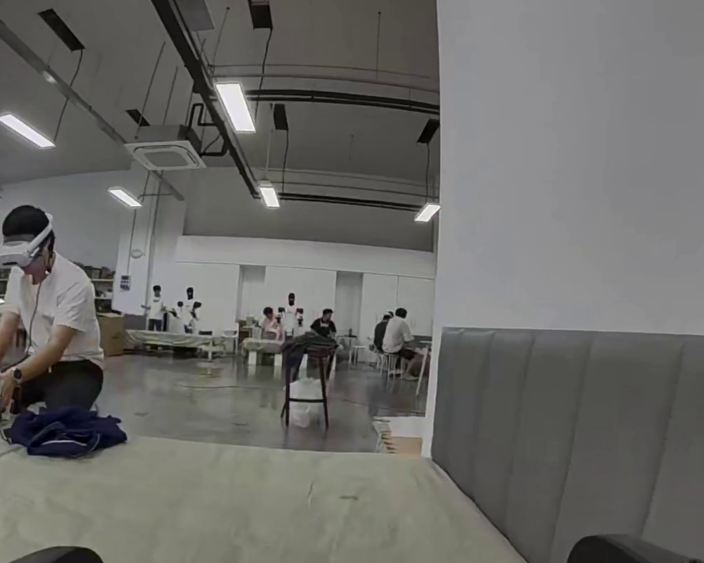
Do you think the spot at 458,85 or the spot at 177,450 is closer to the camera?
the spot at 177,450
What is the Euclidean distance between the spot at 222,277 and the spot at 332,71? Roughly is fine. Write numbers in words.
four hundred seventy-nine centimetres
i need the depth for the spot at 238,538
Roughly is fine. Write numbers in words.
fifty-three centimetres
What's the depth of the spot at 222,277 in this frame? Roughly is fine. Write numbers in words.
eight hundred forty-two centimetres
